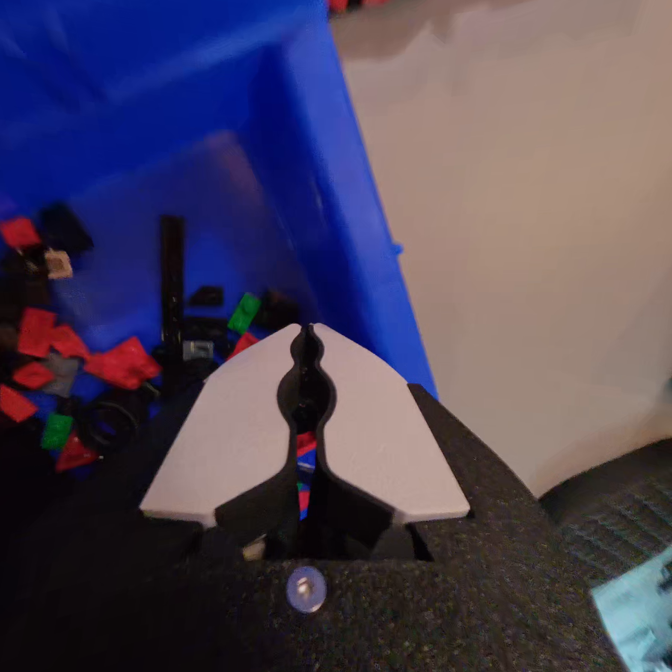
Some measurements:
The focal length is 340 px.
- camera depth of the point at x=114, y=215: 11.7 centimetres
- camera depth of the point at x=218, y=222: 13.0 centimetres
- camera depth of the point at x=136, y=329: 13.0 centimetres
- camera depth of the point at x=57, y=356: 11.9 centimetres
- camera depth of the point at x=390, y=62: 14.0 centimetres
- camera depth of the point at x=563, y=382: 23.4 centimetres
